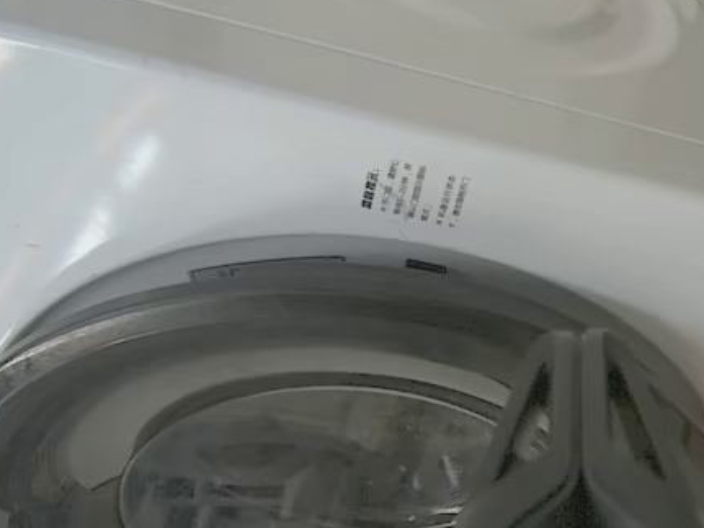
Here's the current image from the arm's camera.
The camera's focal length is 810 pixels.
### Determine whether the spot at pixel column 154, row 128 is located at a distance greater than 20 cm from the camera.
Yes.

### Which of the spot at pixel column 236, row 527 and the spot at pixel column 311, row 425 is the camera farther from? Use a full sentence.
When the spot at pixel column 236, row 527 and the spot at pixel column 311, row 425 are compared by camera distance, the farther is the spot at pixel column 236, row 527.

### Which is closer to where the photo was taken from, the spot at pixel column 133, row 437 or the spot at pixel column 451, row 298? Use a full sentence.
Checking the spot at pixel column 133, row 437 against the spot at pixel column 451, row 298, the one with less depth is the spot at pixel column 451, row 298.

